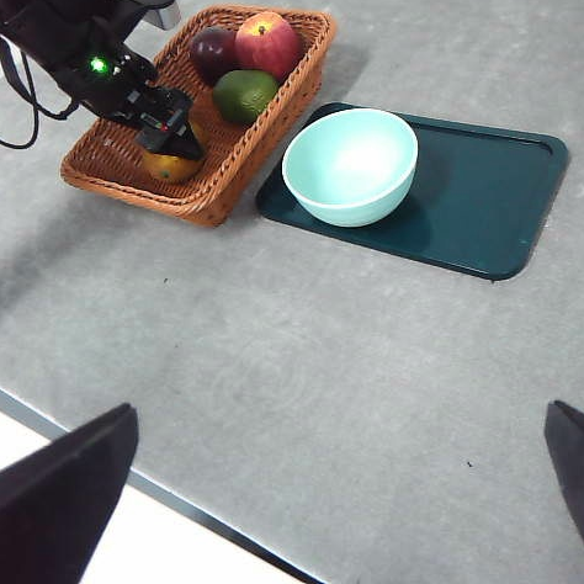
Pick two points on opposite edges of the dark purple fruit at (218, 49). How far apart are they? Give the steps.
True size ≈ 5.4 cm
Opposite edges: (195, 66), (234, 39)
Size in the image = sqrt((234 - 195)^2 + (66 - 39)^2) = 47 px
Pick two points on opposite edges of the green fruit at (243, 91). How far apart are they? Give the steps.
True size ≈ 6.0 cm
Opposite edges: (224, 117), (259, 71)
Size in the image = sqrt((259 - 224)^2 + (117 - 71)^2) = 58 px
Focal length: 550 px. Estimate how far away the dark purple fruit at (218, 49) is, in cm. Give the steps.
Depth = focal length * true size / size in the image = 550 * 5.4 / 47 = 63.2 cm
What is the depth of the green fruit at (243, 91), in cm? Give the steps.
Depth = focal length * true size / size in the image = 550 * 6.0 / 58 = 56.9 cm
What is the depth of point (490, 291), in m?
0.448
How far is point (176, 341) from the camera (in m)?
0.487
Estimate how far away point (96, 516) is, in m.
0.106
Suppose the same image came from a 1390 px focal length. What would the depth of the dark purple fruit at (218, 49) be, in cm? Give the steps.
Depth = focal length * true size / size in the image = 1390 * 5.4 / 47 = 159.7 cm
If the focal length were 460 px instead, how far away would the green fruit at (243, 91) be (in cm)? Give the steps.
Depth = focal length * true size / size in the image = 460 * 6.0 / 58 = 47.6 cm
